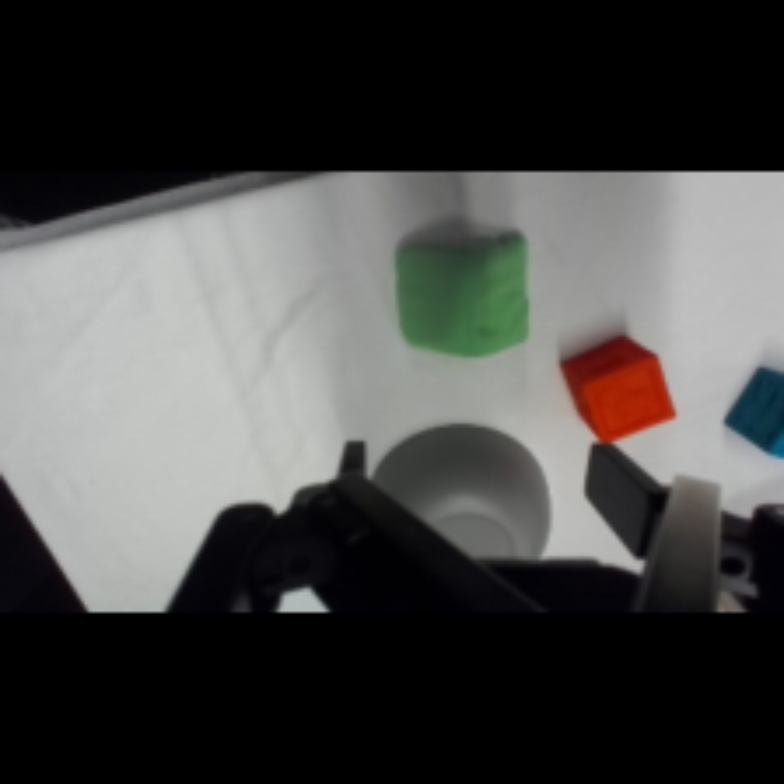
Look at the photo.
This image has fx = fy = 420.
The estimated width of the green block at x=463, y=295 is 0.09 meters.
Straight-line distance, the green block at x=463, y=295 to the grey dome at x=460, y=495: 0.16 meters.
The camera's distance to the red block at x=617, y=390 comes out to 0.31 meters.
